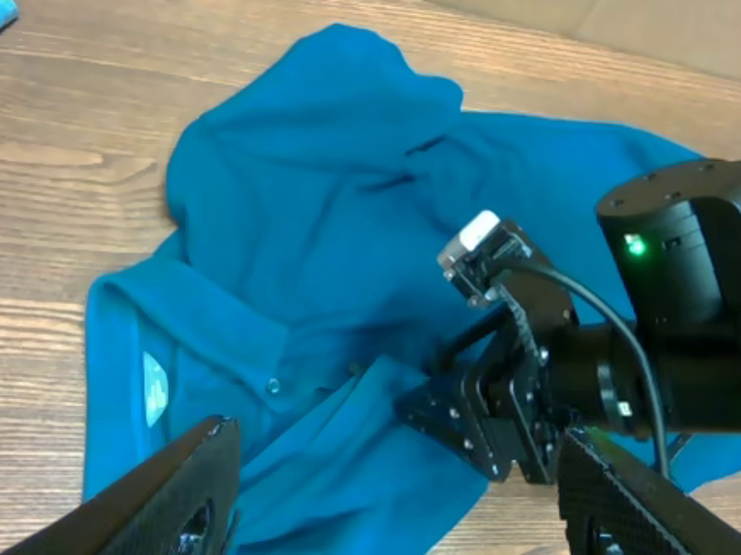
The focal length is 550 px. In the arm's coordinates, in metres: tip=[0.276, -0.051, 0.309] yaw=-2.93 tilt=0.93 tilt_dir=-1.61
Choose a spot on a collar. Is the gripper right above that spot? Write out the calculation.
Collar: pixel (133, 326)
Spot straight below the gripper: (253, 490)
Offset right in the image ≈ -0.091 m
Offset up in the image ≈ 0.100 m
Image right, in the arm's axes = (cos(yaw), sin(yaw)) = (cos(-2.93), sin(-2.93)) = (-0.978, -0.210)
Image up, in the arm's axes = (-sin(yaw), cos(yaw)) = (0.210, -0.978)
Move = offset right × image right + offset up × image up = -0.091 × (-0.978, -0.210) + 0.100 × (0.210, -0.978) = (0.110, -0.079) m
New position = tip + move = (0.276, -0.051) + (0.110, -0.079) = (0.386, -0.130) m
Distance to move = √(0.110² + (-0.079)²) = 0.135 m
Lined up (within 0.02 m)? 0.135 ≥ 0.02, so no
